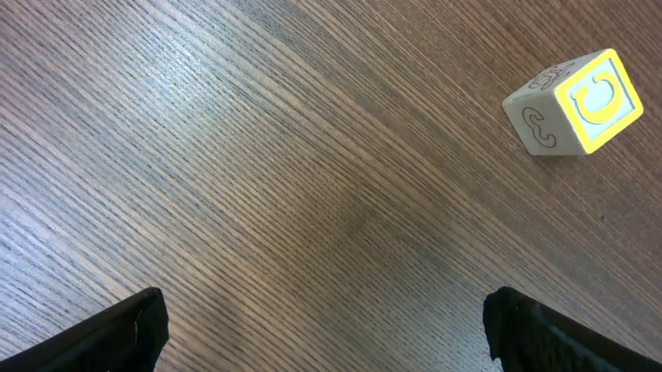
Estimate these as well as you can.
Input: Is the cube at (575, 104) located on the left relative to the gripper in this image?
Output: No
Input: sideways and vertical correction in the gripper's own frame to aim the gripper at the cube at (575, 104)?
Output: 9.2cm to the right and 4.5cm up
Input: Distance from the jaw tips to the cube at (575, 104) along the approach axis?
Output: 5.5cm
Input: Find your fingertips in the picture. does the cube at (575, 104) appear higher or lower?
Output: Higher
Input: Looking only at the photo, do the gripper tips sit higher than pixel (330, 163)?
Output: No
